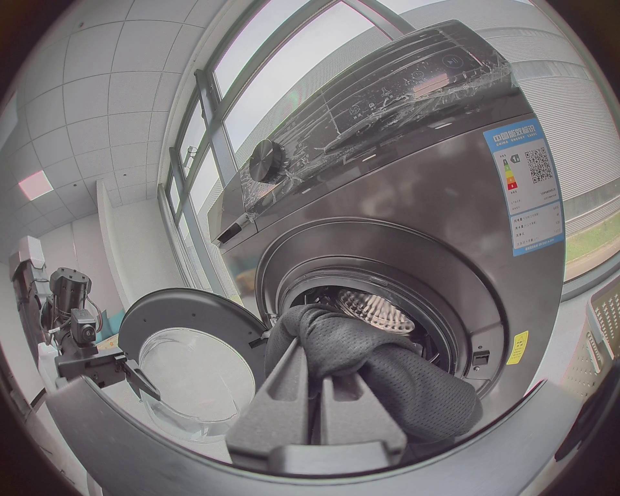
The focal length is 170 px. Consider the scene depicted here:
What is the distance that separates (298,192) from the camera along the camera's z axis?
0.200 m

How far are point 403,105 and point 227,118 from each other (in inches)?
70.64

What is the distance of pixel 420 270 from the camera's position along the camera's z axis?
155mm

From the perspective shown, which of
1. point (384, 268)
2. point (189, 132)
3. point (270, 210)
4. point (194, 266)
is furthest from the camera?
point (194, 266)

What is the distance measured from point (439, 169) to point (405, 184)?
0.110 ft

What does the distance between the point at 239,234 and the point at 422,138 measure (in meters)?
0.321

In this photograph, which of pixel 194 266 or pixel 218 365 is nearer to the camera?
pixel 218 365

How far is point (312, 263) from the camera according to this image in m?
0.241

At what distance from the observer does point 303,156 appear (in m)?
0.176

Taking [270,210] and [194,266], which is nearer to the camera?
[270,210]

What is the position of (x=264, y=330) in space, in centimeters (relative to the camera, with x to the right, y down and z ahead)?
(-10.7, 19.3, 35.8)

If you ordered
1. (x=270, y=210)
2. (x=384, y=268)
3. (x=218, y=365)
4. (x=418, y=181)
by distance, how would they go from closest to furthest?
(x=418, y=181) → (x=384, y=268) → (x=270, y=210) → (x=218, y=365)

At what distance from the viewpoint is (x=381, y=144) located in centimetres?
13.0

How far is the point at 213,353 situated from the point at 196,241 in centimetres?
255.4

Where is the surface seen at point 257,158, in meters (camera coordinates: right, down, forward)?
(-0.074, -0.124, 0.211)

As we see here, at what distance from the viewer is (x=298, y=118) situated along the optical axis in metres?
0.173

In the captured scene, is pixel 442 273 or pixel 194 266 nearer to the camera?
pixel 442 273

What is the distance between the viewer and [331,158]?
0.158 meters

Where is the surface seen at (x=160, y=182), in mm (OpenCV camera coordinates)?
(-3243, -1415, 2725)

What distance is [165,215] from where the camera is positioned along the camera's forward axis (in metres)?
2.816

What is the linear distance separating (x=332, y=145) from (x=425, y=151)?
87 mm

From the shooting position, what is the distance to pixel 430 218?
0.129m

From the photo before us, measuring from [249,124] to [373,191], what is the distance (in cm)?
140.9
